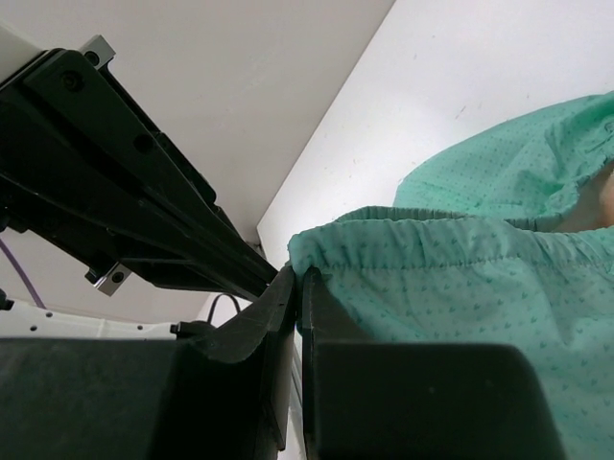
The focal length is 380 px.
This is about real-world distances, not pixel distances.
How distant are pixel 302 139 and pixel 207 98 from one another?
18.7 centimetres

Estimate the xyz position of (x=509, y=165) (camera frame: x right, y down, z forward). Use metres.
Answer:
(0.149, -0.048, 0.287)

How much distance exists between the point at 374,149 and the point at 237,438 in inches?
20.24

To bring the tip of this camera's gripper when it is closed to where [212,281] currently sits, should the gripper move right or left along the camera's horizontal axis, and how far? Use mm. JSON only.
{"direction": "left", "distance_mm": 42}

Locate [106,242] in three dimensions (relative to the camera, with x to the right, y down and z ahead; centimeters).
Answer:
(-10.1, 0.8, 18.1)

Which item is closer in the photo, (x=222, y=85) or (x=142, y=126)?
(x=142, y=126)

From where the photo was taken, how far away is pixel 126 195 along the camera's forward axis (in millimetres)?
145

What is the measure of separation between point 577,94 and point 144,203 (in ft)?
1.160

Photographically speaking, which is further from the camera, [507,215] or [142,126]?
[507,215]

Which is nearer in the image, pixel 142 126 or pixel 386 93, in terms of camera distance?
pixel 142 126

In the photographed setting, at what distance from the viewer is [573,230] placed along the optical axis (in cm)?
24.5

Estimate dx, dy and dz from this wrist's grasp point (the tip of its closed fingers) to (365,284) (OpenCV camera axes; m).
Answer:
(0.026, 0.004, 0.003)

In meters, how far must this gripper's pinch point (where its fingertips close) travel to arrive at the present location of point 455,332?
0.068

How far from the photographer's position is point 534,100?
350mm

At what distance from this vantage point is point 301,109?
690mm

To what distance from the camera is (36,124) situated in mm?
132

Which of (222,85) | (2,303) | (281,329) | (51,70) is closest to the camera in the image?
(281,329)

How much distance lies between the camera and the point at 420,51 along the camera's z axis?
0.526 meters

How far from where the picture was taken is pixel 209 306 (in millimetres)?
841

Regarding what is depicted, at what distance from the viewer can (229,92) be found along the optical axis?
2.096ft

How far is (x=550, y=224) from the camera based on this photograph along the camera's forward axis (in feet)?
0.803

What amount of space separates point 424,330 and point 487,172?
0.682 feet

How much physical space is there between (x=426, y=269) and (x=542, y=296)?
0.056 metres

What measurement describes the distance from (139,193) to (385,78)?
0.511m

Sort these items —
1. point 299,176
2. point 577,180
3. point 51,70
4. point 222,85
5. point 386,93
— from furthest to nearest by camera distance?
point 299,176, point 222,85, point 386,93, point 577,180, point 51,70

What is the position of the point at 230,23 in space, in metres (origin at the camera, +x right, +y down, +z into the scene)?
(-0.133, -0.319, 0.584)

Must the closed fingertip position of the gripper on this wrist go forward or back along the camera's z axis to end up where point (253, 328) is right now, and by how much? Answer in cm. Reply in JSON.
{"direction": "back", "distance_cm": 6.4}
